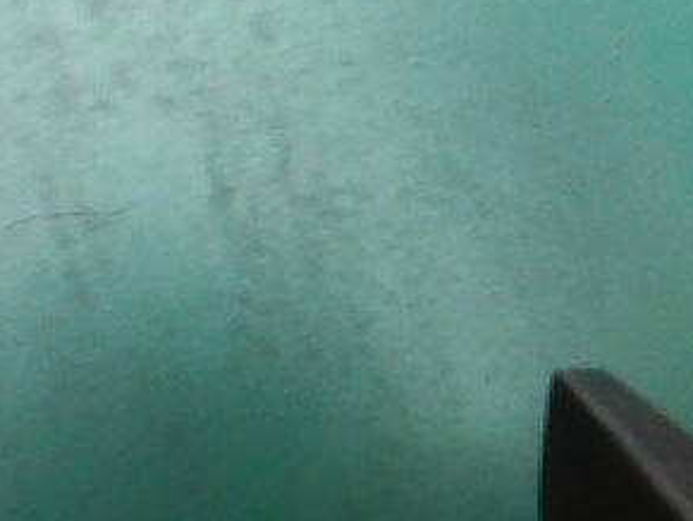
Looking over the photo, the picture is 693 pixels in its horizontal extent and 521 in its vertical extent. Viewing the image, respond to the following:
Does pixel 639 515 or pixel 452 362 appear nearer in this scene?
pixel 639 515

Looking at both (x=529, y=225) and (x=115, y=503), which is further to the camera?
(x=529, y=225)

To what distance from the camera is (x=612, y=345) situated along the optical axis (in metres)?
0.415

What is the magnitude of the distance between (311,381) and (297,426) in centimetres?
1.4

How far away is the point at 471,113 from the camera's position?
0.401 m

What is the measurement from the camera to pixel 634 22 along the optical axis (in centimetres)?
50.5

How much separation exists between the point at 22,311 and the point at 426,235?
14.4cm

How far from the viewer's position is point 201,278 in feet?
0.968

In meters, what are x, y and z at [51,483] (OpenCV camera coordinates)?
(-0.062, 0.047, 0.249)

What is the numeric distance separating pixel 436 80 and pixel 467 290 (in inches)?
2.88

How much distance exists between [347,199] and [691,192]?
200 mm

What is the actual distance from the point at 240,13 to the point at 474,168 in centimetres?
10.1

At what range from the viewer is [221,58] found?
0.323 m

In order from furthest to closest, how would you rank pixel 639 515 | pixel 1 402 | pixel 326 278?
pixel 326 278
pixel 1 402
pixel 639 515

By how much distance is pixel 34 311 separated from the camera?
0.258 m

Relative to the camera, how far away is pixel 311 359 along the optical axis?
31.4 cm

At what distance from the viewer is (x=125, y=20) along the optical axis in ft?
0.992

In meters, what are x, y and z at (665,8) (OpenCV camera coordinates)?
(0.139, -0.111, 0.529)

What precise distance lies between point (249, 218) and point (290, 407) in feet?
0.165

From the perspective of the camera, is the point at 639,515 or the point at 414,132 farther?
the point at 414,132

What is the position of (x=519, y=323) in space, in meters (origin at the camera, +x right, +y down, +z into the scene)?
(0.054, 0.019, 0.382)

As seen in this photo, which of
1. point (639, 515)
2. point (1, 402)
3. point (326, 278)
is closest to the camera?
point (639, 515)

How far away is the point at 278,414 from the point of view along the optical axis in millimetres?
300
